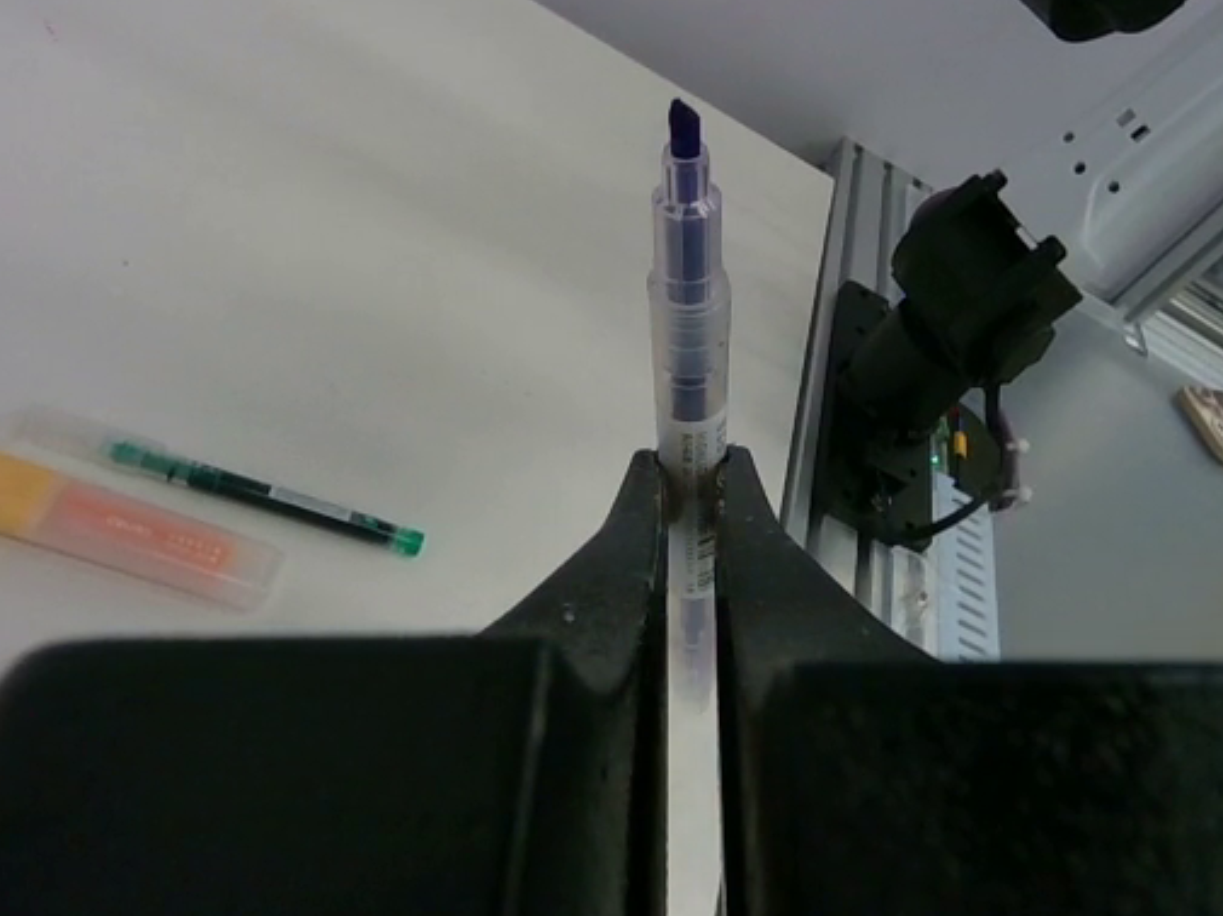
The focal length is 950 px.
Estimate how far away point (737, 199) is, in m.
0.652
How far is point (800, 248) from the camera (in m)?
0.650
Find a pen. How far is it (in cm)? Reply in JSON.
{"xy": [88, 439], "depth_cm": 33.4}
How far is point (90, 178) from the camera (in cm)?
40.7
